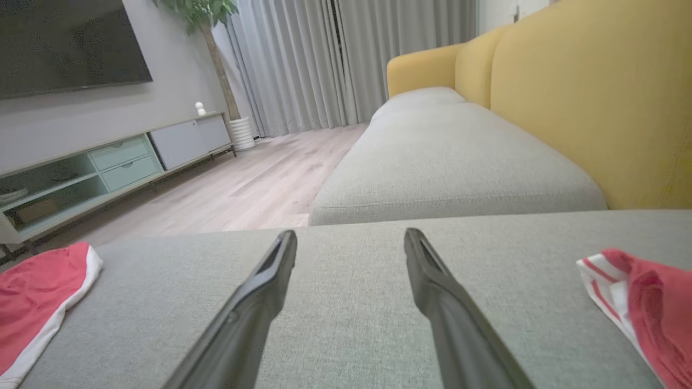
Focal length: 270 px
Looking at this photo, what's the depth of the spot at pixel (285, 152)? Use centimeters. The camera is 272.4 centimeters from the spot at pixel (285, 152).
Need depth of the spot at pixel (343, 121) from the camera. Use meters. About 3.578 meters from the camera.
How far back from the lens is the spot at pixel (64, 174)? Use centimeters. 168.7 centimeters from the camera.
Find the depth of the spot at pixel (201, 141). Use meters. 2.506 meters, roughly.
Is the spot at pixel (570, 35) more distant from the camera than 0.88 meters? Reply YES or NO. NO
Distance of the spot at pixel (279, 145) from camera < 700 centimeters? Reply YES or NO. YES
